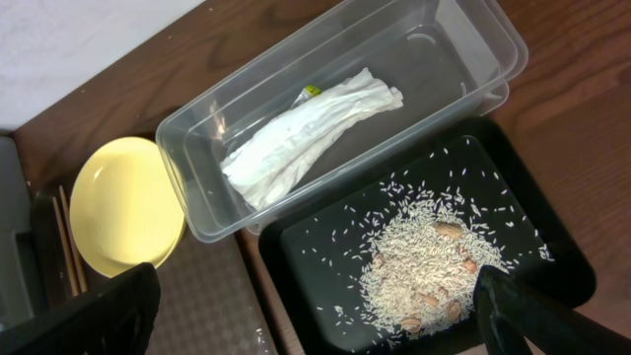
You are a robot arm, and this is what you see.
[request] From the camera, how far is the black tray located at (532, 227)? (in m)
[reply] 0.312 m
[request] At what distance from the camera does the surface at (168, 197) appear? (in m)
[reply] 0.422 m
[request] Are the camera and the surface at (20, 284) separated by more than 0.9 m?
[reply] no
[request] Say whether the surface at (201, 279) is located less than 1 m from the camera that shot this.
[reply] yes
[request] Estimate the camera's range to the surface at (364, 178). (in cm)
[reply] 35.5 cm
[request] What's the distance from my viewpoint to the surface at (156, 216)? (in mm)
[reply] 424 mm
